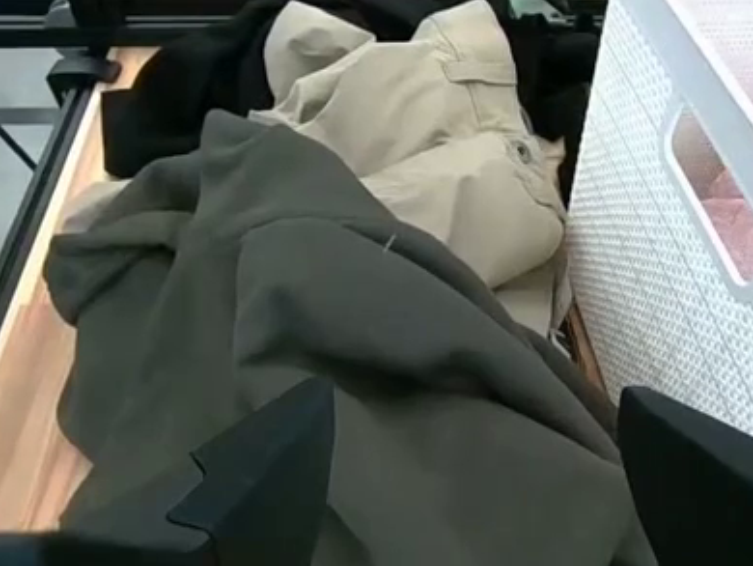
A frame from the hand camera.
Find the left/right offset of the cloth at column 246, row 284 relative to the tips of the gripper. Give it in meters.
left: 0.087
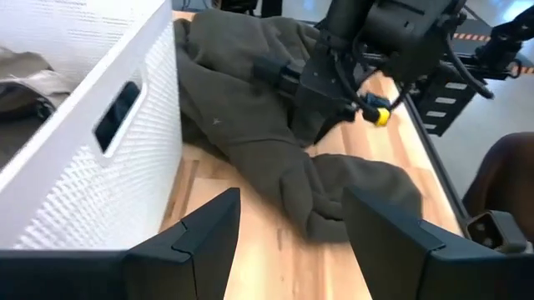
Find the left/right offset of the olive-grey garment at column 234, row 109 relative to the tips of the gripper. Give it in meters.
left: 0.056
